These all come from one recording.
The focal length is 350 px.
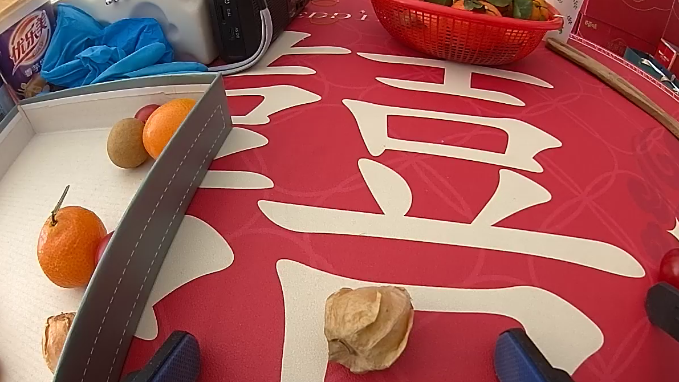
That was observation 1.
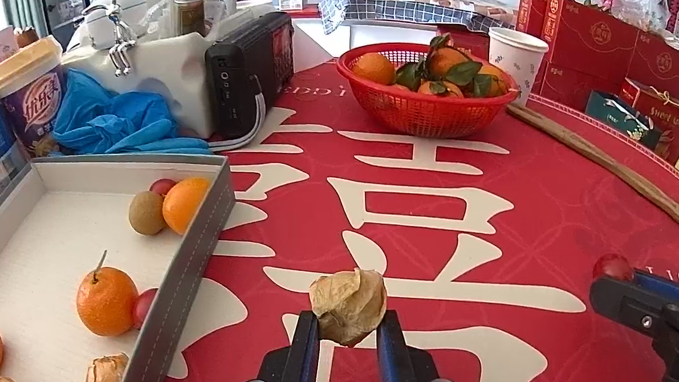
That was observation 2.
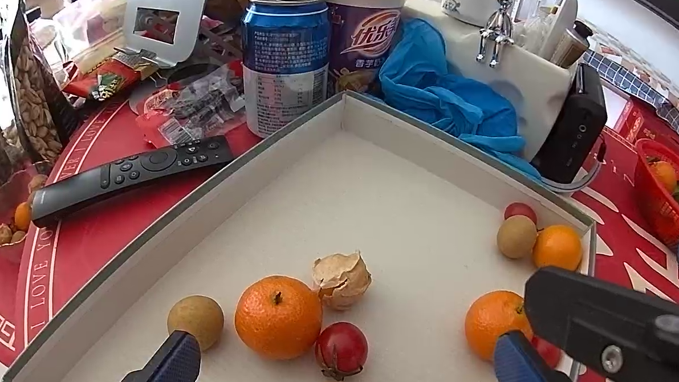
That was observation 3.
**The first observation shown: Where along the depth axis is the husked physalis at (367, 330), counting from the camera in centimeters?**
9.3 cm

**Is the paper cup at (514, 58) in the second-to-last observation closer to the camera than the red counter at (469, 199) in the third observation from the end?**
no

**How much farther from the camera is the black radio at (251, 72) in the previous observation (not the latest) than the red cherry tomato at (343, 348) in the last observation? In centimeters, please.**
11.4 cm

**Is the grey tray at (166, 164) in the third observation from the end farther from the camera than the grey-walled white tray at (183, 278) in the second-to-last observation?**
no

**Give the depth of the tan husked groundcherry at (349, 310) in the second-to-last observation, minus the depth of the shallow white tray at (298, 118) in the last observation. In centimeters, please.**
-10.6 cm

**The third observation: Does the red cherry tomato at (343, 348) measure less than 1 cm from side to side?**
no

